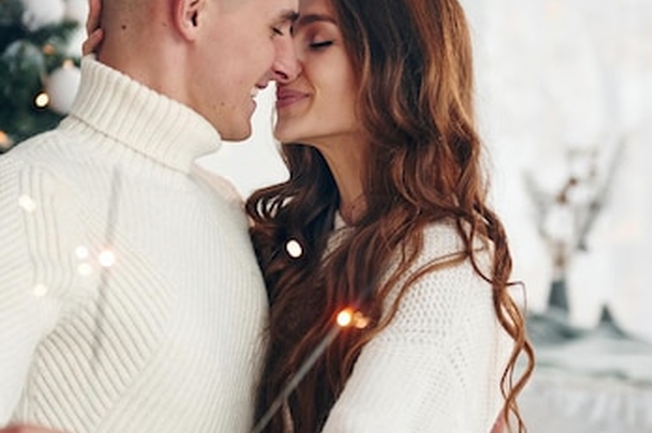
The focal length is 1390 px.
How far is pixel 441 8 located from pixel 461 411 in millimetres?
561

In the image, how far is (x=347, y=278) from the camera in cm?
143

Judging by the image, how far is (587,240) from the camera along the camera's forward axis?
17.9 feet

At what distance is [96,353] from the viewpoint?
1121 millimetres

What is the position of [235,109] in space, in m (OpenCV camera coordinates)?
(-0.09, -0.10, 1.35)

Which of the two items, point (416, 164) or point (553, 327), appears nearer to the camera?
point (416, 164)

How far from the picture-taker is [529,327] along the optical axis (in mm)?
3734

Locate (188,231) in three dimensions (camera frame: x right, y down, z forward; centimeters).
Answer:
(-13, 1, 126)

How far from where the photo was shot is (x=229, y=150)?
4.26 m

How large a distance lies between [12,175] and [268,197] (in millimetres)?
613

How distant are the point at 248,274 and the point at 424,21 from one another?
1.37 ft

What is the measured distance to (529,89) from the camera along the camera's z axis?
5.62 m

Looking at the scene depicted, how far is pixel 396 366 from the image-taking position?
47.0 inches

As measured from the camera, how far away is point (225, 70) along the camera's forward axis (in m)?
1.32

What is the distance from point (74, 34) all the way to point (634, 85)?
3.63 metres

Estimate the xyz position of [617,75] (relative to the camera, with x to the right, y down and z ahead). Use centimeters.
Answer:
(117, -57, 569)

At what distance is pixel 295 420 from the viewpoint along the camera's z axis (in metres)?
1.42

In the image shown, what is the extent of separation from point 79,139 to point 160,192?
0.09 meters

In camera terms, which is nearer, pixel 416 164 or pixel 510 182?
pixel 416 164

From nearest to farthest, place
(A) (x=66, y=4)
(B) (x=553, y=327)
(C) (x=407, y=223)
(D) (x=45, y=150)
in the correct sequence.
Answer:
(D) (x=45, y=150) < (C) (x=407, y=223) < (A) (x=66, y=4) < (B) (x=553, y=327)

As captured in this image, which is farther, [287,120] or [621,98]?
[621,98]

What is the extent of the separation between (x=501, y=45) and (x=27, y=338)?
4.74 metres

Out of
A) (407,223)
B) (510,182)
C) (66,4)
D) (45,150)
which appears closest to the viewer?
(45,150)
